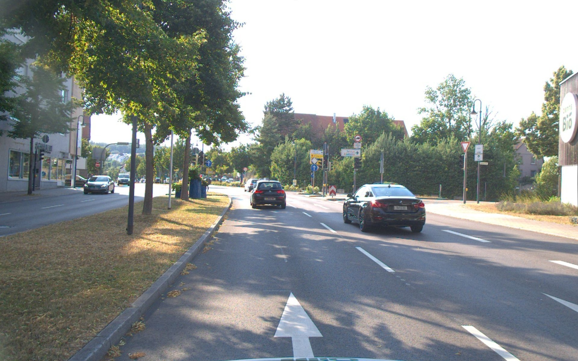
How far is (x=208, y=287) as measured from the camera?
6868 millimetres

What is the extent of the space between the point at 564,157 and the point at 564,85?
476 centimetres

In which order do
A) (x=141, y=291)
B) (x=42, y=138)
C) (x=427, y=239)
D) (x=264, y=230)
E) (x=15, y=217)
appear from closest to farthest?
1. (x=141, y=291)
2. (x=427, y=239)
3. (x=264, y=230)
4. (x=15, y=217)
5. (x=42, y=138)

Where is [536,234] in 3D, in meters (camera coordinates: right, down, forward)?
(7.42, 1.65, 14.87)

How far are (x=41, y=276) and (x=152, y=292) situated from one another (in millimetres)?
1923

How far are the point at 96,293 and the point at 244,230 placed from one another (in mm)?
8746

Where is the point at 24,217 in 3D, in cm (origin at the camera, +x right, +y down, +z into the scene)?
(-993, 140, 1789)

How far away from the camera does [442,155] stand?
2152 inches

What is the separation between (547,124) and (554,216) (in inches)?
641

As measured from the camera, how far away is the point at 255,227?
15551 mm

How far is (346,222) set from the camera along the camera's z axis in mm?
17725

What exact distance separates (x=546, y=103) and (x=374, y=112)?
141 feet

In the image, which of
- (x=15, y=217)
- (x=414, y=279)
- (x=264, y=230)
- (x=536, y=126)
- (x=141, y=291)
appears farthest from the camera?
(x=536, y=126)

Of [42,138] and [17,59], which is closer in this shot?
[17,59]

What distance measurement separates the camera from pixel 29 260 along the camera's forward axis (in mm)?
8186

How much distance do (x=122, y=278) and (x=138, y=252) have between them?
8.87 feet

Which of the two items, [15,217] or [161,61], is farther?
[15,217]

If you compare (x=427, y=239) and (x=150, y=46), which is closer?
(x=150, y=46)

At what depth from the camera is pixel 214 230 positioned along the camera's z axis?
13.8 meters

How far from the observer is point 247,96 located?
16236 millimetres

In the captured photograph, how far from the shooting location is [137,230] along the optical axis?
12.9 meters

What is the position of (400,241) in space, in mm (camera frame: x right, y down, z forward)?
(2728, 1557, 12390)

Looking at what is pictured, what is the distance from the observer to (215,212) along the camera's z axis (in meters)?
19.8
